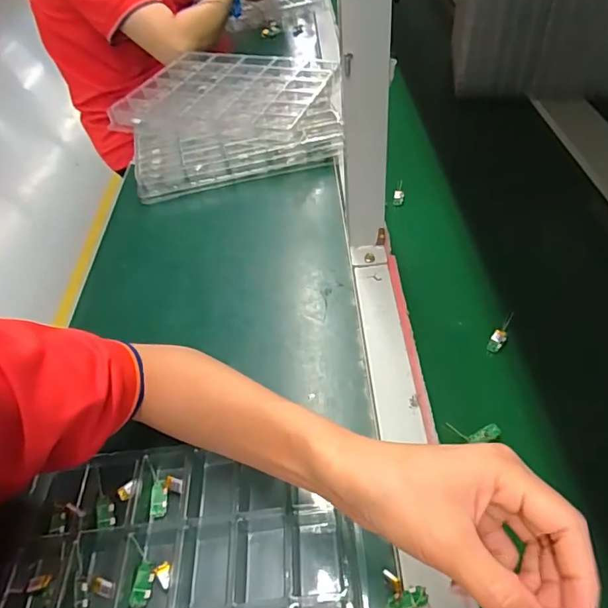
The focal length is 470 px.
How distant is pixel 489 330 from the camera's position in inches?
18.08

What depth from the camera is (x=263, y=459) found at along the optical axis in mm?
294

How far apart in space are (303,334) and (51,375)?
22.8 cm

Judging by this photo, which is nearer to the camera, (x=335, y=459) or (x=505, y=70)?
(x=335, y=459)

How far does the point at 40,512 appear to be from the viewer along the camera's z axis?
389 mm

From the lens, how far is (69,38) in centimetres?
97.9

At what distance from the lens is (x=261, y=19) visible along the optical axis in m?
1.05

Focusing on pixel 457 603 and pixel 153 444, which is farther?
pixel 153 444

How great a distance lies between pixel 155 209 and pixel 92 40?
53.7cm

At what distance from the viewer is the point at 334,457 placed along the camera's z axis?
0.24 metres

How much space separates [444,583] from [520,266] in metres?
0.61

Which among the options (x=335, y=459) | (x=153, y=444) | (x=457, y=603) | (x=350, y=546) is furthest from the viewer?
(x=153, y=444)

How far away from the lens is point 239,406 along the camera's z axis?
0.30 m

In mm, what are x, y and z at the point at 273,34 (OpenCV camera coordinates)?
(-60, -567, 1024)

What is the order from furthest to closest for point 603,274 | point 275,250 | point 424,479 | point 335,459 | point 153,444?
point 603,274 > point 275,250 > point 153,444 > point 335,459 > point 424,479

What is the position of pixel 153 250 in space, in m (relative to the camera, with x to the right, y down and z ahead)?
(-0.180, -0.064, 0.600)

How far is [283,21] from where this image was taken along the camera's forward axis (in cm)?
104.3

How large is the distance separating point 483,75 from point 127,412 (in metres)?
0.76

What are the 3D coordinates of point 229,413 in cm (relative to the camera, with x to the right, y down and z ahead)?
(-4.6, 7.1, 31.0)

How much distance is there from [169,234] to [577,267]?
63.5 cm

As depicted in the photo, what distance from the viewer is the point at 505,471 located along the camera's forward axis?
0.21 m

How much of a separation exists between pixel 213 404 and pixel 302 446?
3.47 inches

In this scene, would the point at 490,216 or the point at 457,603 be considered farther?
the point at 490,216
